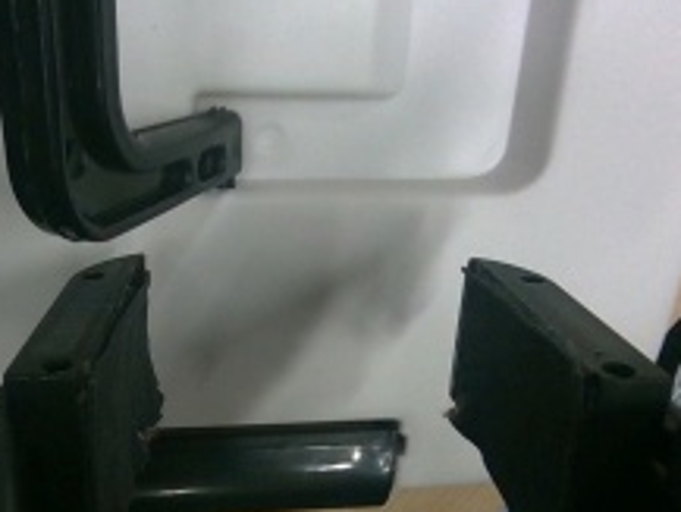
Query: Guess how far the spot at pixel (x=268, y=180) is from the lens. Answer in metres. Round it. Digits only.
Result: 0.11
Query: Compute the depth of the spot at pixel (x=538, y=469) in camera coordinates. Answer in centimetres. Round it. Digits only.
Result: 8
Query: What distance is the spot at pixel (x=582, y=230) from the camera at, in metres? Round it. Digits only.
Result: 0.13
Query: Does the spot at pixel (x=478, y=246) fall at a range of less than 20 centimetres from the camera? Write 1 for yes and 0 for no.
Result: 1
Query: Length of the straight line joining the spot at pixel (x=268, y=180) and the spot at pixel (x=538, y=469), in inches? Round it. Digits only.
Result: 2
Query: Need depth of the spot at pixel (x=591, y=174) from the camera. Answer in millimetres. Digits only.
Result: 125
